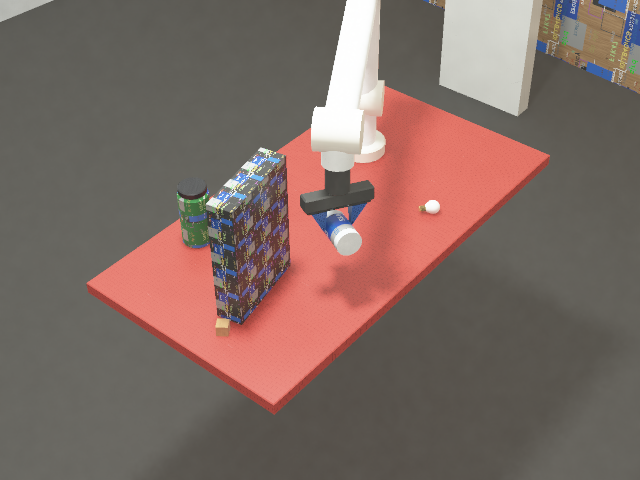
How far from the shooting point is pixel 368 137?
244.4 cm

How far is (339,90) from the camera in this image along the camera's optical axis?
1.95 meters

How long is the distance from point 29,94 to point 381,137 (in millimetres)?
2282

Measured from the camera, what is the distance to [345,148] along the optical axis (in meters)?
1.90

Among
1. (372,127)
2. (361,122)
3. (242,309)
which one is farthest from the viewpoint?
(372,127)

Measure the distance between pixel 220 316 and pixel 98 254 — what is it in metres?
1.56

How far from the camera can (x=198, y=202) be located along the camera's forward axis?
215.3 cm

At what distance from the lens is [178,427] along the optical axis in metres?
2.96

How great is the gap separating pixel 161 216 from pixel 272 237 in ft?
5.52

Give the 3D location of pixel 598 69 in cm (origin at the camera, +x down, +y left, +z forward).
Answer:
(-71.3, -116.4, 433.7)

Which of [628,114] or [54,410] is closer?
[54,410]

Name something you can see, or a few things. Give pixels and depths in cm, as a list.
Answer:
- block [222, 327]: 202.3 cm
- jar [193, 211]: 216.5 cm

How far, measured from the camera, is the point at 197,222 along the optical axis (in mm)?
2185

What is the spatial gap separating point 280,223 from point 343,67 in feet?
1.10

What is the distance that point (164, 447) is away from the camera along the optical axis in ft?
9.53

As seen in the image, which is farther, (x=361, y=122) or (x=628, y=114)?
(x=628, y=114)

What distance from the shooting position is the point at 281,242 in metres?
2.11

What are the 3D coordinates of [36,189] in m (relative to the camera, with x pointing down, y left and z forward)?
(-0.185, 1.040, 3.805)
